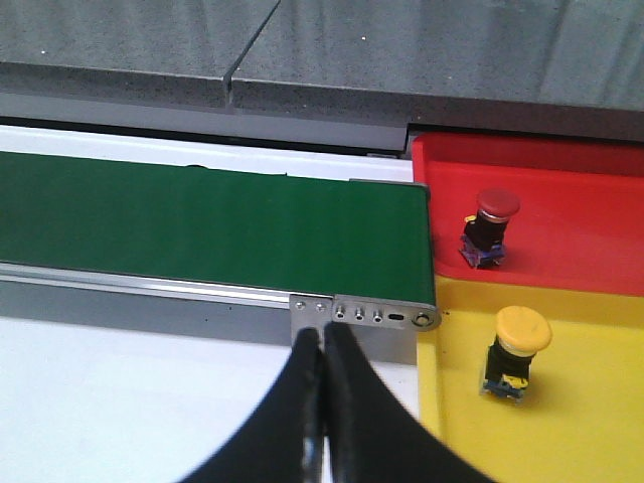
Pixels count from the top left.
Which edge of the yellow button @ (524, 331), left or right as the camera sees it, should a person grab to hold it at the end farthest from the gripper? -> right
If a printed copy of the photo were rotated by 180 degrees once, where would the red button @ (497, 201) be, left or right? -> left
